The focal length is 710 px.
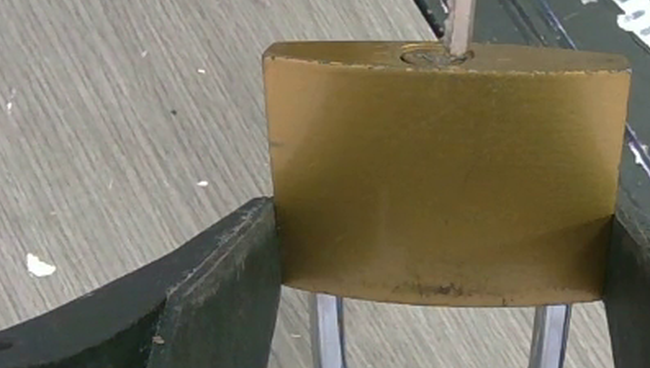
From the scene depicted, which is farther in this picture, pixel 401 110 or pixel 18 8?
pixel 18 8

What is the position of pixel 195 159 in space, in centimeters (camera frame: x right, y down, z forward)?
(-5.0, -1.0, 29.6)

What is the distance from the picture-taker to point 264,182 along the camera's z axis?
0.298 metres

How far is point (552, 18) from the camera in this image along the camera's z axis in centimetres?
34.8

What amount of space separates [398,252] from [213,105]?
183 mm

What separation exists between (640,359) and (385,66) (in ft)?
0.212

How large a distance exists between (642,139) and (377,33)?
0.143 metres

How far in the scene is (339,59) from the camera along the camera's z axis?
0.127 m

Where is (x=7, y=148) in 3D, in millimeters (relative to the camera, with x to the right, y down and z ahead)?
(-115, -14, 285)

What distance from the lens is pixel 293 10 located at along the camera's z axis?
324 mm

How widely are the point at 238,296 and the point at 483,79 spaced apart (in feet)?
0.178

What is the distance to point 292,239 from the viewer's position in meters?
0.144

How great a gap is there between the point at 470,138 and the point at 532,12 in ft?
0.832

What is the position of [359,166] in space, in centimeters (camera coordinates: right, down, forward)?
(0.7, -0.3, 13.0)

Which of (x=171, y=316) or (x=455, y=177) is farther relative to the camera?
(x=455, y=177)

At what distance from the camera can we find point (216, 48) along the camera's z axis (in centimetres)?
31.2

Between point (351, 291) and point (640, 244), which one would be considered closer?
point (640, 244)

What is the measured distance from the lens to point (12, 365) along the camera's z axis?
73 millimetres

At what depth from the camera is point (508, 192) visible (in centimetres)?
12.7

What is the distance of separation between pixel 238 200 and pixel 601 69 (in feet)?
0.640

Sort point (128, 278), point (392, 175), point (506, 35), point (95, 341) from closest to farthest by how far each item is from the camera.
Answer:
point (95, 341) < point (128, 278) < point (392, 175) < point (506, 35)

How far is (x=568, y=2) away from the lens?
0.353 meters

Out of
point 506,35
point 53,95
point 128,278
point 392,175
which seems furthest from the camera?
point 506,35
